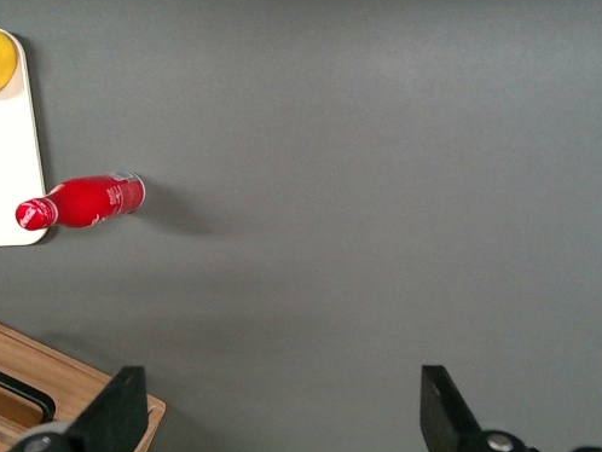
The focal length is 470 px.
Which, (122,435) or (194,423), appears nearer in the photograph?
(122,435)

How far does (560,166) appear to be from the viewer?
1.788 ft

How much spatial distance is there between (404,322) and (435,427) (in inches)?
19.26

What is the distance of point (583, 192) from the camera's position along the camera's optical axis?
1.799 ft

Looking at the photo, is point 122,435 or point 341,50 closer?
point 122,435

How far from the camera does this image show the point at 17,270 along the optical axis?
2.008 feet

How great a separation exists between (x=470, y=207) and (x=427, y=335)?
0.558 ft

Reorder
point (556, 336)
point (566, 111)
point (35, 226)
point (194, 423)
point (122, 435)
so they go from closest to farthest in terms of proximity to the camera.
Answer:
point (122, 435) → point (35, 226) → point (566, 111) → point (556, 336) → point (194, 423)

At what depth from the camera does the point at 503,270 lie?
0.57 meters

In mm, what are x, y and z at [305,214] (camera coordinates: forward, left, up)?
(574, -5, 14)

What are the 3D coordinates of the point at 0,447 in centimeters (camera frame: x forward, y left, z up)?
(46.3, 29.5, -21.8)

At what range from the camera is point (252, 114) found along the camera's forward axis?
0.56 m

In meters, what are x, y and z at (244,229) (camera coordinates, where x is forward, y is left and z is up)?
(0.582, 0.070, -0.004)

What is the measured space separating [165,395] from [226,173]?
1.018 ft

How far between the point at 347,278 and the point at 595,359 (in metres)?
0.33

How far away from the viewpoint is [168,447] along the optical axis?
25.22 inches

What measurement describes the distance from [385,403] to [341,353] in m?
0.09

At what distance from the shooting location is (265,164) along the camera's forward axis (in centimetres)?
56.7

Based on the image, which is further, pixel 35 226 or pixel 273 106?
pixel 273 106

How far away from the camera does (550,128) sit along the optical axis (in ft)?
1.77

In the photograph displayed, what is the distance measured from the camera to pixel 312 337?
60.0cm

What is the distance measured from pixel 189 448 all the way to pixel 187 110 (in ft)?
1.48

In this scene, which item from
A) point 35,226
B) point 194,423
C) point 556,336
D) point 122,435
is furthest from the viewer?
point 194,423
